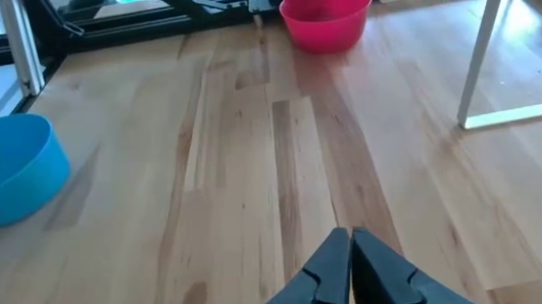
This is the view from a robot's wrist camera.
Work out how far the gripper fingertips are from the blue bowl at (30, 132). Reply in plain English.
I estimate 39.4 cm.

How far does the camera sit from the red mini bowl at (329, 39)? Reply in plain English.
Estimated at 41.7 cm.

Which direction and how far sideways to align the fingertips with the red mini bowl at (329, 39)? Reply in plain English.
About 0.2 cm to the left, I think.

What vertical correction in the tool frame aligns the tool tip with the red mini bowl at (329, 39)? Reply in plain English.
Moving 8.0 cm up aligns it.

